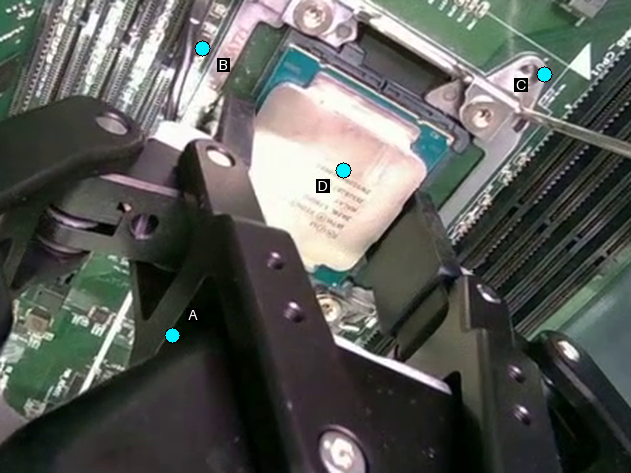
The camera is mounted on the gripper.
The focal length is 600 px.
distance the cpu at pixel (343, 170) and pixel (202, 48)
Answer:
0.045 m.
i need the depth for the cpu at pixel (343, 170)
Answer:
0.148 m.
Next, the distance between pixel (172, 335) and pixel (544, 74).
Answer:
0.105 m.
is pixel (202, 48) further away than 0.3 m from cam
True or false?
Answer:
False.
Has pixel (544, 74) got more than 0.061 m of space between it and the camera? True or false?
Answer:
True.
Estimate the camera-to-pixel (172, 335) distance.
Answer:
0.097 m.
